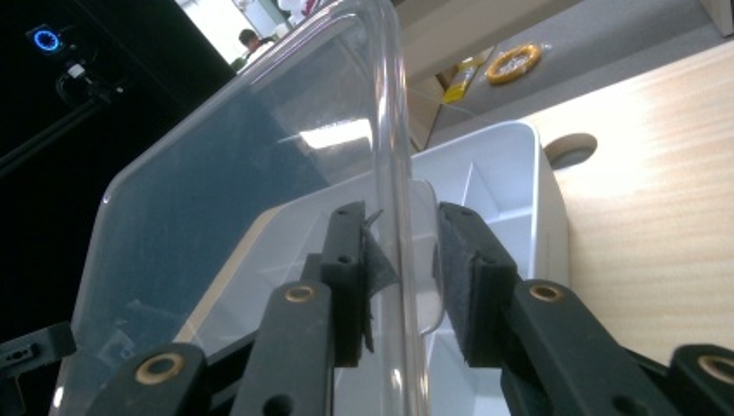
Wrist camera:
<question>how far behind the lid at 243,174, depth-wise, is point 580,245? A rough figure will do.</question>
<answer>That's about 2 inches.</answer>
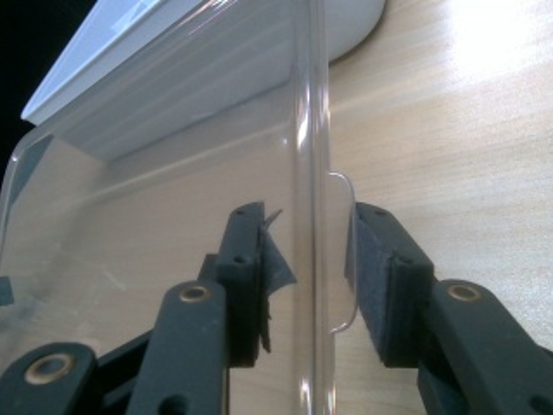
<question>how far behind point 241,331, depth-wise, is point 170,191? A rough figure will do.</question>
<answer>That's about 7 inches.</answer>
